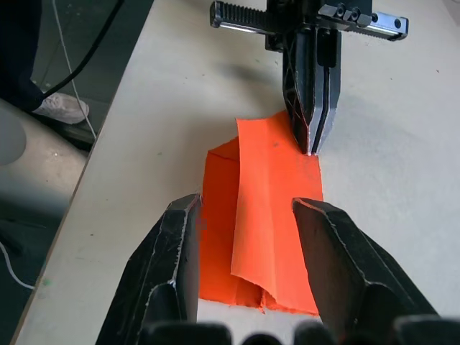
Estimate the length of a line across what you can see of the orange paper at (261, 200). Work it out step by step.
True size ~ 10.1 cm
Opposite edges: (257, 307), (265, 119)
Apparent size = sqrt((265 - 257)**2 + (307 - 119)**2) = 188 px
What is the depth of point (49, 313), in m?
0.107
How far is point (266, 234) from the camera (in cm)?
13.1
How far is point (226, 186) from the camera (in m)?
0.144
